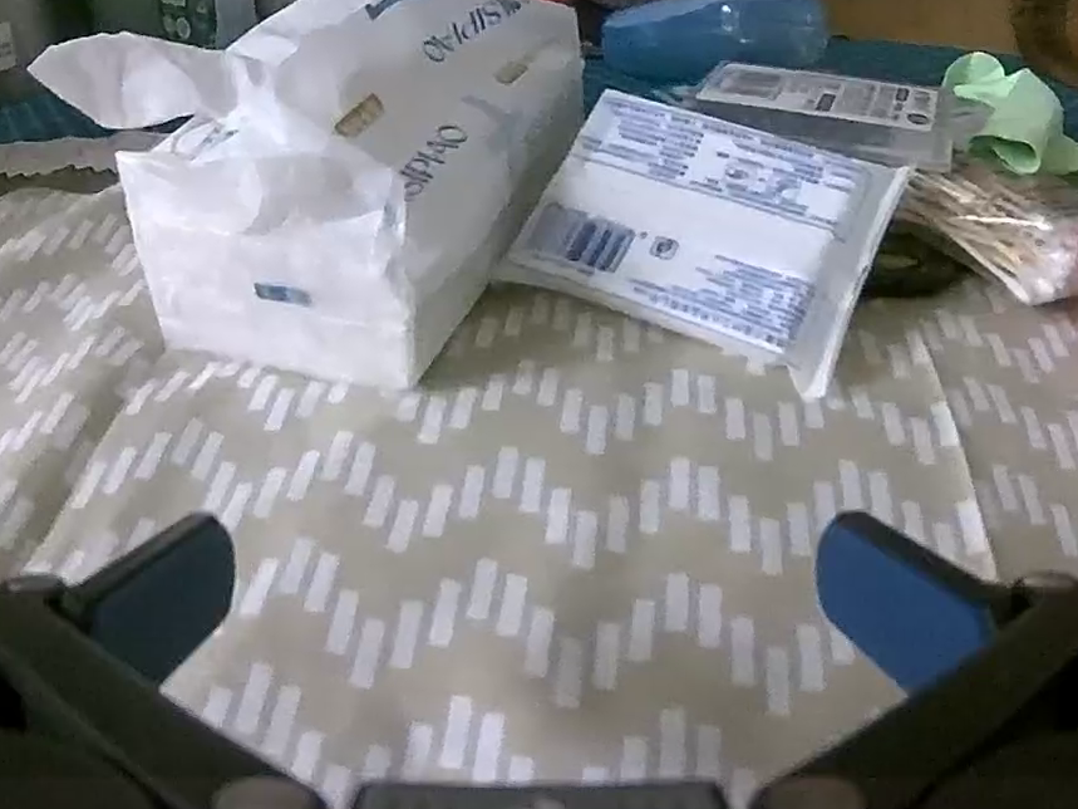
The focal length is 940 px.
- From the camera's angle, does the flat white-and-blue pack seen at column 702, row 219 head right if it's pushed away from the white tissue pack seen at column 326, row 182?
A) no
B) yes
- B
- In a pixel editor, which arrow, right or left, would you hold to drag a marker placed on the white tissue pack seen at column 326, row 182 over to the flat white-and-blue pack seen at column 702, row 219?
A) left
B) right
- B
